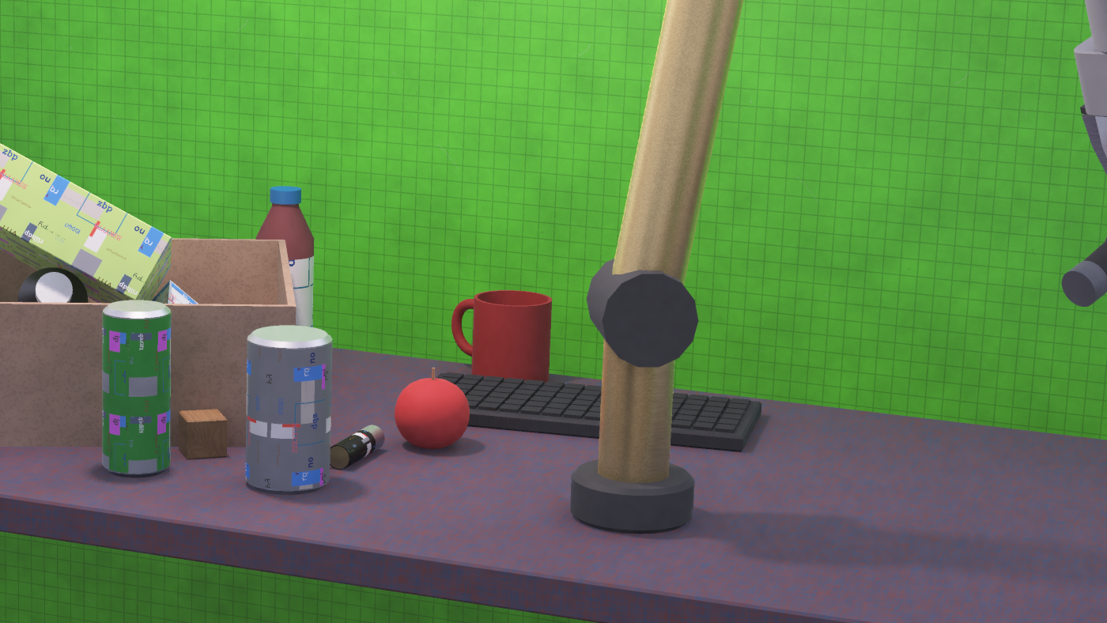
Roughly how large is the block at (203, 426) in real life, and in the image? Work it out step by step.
Real size ≈ 3.9 cm
Edges: (203, 409), (203, 458)
Size in the image = 458 - 409 = 49 px
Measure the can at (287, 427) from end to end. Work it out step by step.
Real size ≈ 13.1 cm
Edges: (286, 494), (290, 326)
Size in the image = √((290 - 286)² + (494 - 326)²) = 168 px
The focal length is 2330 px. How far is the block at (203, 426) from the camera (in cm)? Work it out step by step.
Distance from the camera = focal length × real size / size in the image = 2330 × 3.9 / 49 = 185.4 cm
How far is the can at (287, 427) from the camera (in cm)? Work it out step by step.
Distance from the camera = focal length × real size / size in the image = 2330 × 13.1 / 168 = 181.7 cm
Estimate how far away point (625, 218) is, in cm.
173.9
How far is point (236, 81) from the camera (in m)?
2.516
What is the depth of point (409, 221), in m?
2.482
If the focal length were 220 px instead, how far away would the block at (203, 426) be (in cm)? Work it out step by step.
Distance from the camera = focal length × real size / size in the image = 220 × 3.9 / 49 = 17.5 cm
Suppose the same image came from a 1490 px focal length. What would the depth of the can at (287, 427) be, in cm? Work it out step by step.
Distance from the camera = focal length × real size / size in the image = 1490 × 13.1 / 168 = 116.2 cm
